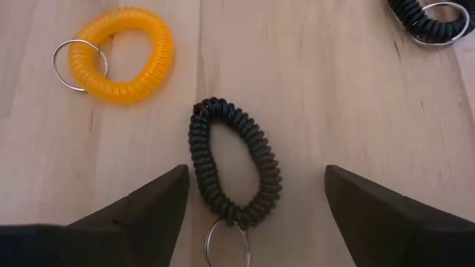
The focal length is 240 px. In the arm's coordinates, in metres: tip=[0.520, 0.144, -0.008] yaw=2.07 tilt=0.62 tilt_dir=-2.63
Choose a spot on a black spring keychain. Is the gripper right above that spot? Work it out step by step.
Black spring keychain: pixel (235, 165)
Going straight down, the gripper lands at: (258, 175)
Error right in the image ≈ -0.010 m
Error up in the image ≈ 0.004 m
Image right, in the arm's axes = (cos(yaw), sin(yaw)) = (cos(2.07), sin(2.07)) = (-0.479, 0.878)
Image up, in the arm's axes = (-sin(yaw), cos(yaw)) = (-0.878, -0.479)
Move = error right × image right + error up × image up = -0.010 × (-0.479, 0.878) + 0.004 × (-0.878, -0.479) = (0.001, -0.011) m
Goal = tip + move = (0.520, 0.144) + (0.001, -0.011) = (0.521, 0.133) m
Length of the move = √(0.001² + (-0.011)²) = 0.011 m
Lined up (within 0.02 m)? 0.011 < 0.02, so yes
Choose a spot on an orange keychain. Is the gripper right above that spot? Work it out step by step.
Orange keychain: pixel (122, 54)
Going straight down, the gripper lands at: (258, 175)
Error right in the image ≈ -0.068 m
Error up in the image ≈ 0.060 m
Image right, in the arm's axes = (cos(yaw), sin(yaw)) = (cos(2.07), sin(2.07)) = (-0.479, 0.878)
Image up, in the arm's axes = (-sin(yaw), cos(yaw)) = (-0.878, -0.479)
Move = error right × image right + error up × image up = -0.068 × (-0.479, 0.878) + 0.060 × (-0.878, -0.479) = (-0.020, -0.088) m
Goal = tip + move = (0.520, 0.144) + (-0.020, -0.088) = (0.500, 0.056) m
Length of the move = √((-0.020)² + (-0.088)²) = 0.090 m
Lined up (within 0.02 m)? 0.090 ≥ 0.02, so no
